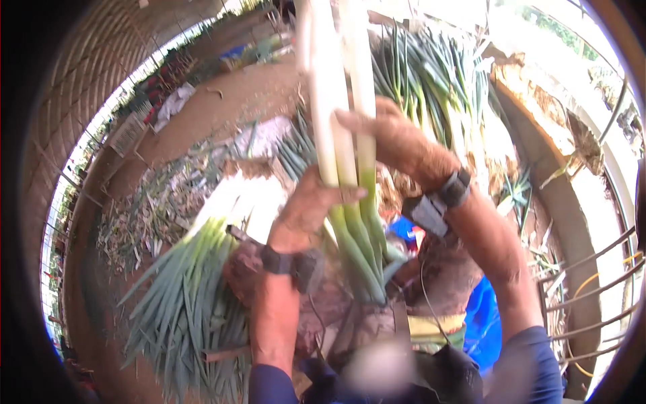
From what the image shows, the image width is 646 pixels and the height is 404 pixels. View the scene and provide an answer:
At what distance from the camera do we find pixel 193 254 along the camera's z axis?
0.50 m

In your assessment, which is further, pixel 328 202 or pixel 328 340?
pixel 328 340

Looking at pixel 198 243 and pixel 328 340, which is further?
pixel 198 243

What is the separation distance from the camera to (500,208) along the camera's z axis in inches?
33.10

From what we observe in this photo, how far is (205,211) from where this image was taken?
67.6 cm

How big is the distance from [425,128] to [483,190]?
1.260 ft

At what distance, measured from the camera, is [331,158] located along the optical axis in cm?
25.6

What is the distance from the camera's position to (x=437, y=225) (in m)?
0.25

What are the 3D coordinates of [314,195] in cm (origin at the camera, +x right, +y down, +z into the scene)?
(-2.9, -1.3, 26.4)

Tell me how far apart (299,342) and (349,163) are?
0.41 meters

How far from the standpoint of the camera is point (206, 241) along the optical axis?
55.0 cm

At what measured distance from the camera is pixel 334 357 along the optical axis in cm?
37.3

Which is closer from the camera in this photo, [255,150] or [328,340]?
[328,340]

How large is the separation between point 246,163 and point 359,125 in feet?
2.30

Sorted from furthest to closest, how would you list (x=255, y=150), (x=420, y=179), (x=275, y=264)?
(x=255, y=150) → (x=275, y=264) → (x=420, y=179)

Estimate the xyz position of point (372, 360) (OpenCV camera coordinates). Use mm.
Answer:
(73, 320, 335)

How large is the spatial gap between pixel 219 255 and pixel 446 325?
649 millimetres

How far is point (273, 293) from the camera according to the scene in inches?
11.17

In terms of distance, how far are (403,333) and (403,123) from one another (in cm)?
40.7

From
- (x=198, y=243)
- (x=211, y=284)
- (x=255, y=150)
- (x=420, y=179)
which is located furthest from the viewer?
(x=255, y=150)

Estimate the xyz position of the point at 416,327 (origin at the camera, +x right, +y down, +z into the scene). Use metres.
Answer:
(0.177, 0.275, 0.381)

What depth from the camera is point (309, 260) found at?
27.1 centimetres

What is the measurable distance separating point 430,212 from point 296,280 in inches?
8.41
